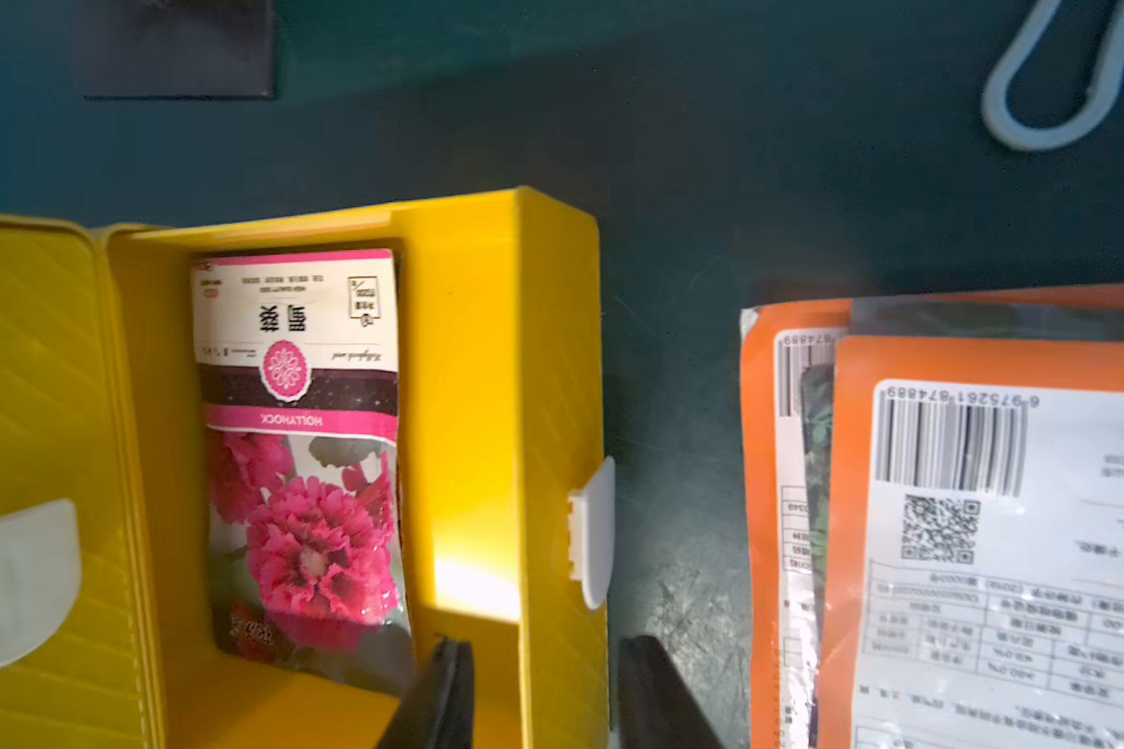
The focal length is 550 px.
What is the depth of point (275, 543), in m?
0.235
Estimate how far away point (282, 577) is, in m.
0.236
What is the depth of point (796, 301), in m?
0.166
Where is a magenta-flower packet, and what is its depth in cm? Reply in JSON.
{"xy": [296, 317], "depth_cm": 21.3}
